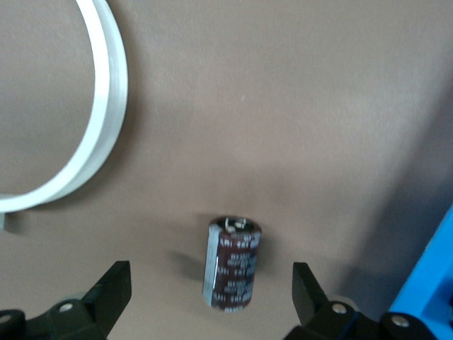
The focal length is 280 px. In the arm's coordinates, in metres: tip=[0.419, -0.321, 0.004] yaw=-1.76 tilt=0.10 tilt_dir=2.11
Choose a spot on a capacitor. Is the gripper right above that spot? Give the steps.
Capacitor: at (233, 263)
Where the gripper would land: (211, 276)
Gap right in the picture ≈ 0.014 m
Gap up in the picture ≈ 0.016 m
Picture right, in the arm's axes = (cos(yaw), sin(yaw)) = (cos(-1.76), sin(-1.76)) = (-0.188, -0.982)
Picture up, in the arm's axes = (-sin(yaw), cos(yaw)) = (0.982, -0.188)
Move = gap right × picture right + gap up × picture up = 0.014 × (-0.188, -0.982) + 0.016 × (0.982, -0.188) = (0.013, -0.017) m
New position = tip + move = (0.419, -0.321) + (0.013, -0.017) = (0.432, -0.338) m
Length of the move = √(0.013² + (-0.017)²) = 0.021 m
Lined up (within 0.02 m)? 0.021 ≥ 0.02, so no
